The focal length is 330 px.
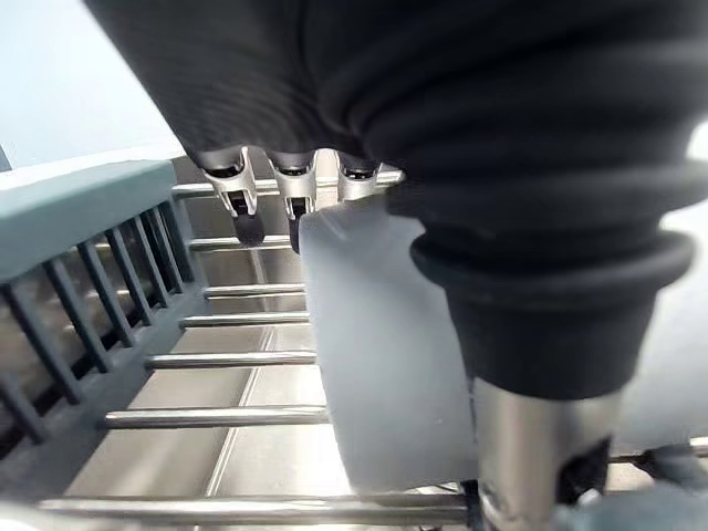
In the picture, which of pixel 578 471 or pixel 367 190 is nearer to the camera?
pixel 578 471

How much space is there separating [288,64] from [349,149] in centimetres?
3.2

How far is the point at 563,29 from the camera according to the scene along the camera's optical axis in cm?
3.8

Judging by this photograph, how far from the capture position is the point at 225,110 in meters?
0.083

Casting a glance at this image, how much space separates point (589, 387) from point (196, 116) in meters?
0.106

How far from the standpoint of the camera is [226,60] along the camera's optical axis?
0.216ft

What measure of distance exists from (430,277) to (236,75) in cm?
5.8

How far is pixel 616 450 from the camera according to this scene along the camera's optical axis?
0.397 feet

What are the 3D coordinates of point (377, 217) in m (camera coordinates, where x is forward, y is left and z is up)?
(0.104, -0.004, 0.016)

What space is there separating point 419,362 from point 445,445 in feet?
0.124

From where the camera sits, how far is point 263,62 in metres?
0.063

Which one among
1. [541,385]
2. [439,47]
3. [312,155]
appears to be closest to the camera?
[439,47]

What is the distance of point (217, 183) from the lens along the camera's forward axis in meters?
0.147

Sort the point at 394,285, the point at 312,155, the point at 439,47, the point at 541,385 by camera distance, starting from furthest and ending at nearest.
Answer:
the point at 312,155 > the point at 394,285 > the point at 541,385 > the point at 439,47

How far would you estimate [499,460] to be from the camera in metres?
0.084

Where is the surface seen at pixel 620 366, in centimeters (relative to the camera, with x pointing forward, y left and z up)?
(6.1, -4.7, -1.8)

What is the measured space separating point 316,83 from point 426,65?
1.08 inches

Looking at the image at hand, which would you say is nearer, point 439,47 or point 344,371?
point 439,47

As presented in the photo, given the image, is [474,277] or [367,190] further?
[367,190]

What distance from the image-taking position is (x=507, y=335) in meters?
0.062

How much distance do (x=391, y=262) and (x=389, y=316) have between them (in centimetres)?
1.8

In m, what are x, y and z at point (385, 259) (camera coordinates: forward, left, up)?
(0.105, -0.007, 0.003)

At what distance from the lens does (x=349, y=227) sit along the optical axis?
4.18 inches
